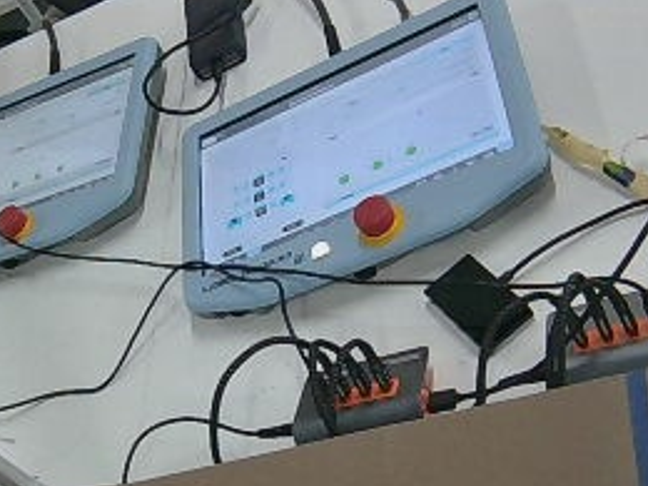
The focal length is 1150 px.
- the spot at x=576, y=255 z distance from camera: 0.789 metres
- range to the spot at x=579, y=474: 0.580 metres
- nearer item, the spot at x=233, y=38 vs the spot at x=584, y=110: the spot at x=584, y=110
